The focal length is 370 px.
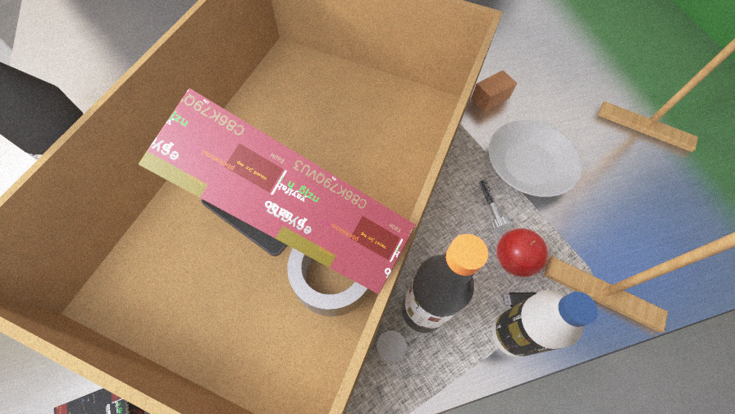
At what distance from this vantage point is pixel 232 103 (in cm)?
65.2

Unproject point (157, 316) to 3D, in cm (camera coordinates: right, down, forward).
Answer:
(-27.7, 14.4, 48.6)

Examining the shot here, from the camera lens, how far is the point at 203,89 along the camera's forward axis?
0.580 metres

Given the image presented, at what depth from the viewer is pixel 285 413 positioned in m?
0.439

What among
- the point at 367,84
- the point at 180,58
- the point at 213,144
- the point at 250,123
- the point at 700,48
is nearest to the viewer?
the point at 213,144

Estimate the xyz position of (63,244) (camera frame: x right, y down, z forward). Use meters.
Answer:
(-0.372, 0.046, 0.451)

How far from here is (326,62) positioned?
2.306 ft

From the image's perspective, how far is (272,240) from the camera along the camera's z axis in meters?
0.529

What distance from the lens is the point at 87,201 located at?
460 mm

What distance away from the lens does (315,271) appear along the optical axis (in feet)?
1.699

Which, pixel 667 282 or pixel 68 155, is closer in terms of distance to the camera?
pixel 68 155

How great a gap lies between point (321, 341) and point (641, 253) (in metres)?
0.479

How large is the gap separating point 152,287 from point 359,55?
512 mm

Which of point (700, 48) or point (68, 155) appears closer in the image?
point (68, 155)

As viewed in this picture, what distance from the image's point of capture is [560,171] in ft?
1.956

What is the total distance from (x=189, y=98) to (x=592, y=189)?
0.588m

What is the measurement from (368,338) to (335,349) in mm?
171
